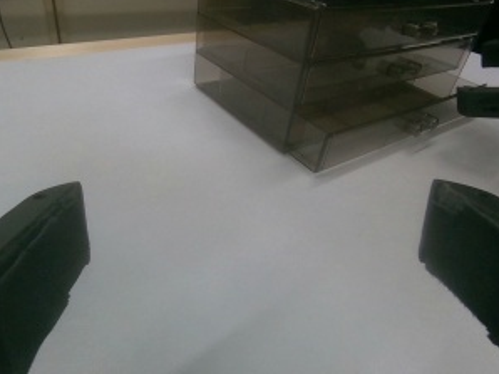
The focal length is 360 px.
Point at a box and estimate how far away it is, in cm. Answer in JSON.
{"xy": [340, 56], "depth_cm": 24.6}
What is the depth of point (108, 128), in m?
0.278
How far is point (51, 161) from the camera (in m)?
0.238
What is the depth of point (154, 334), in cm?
15.4
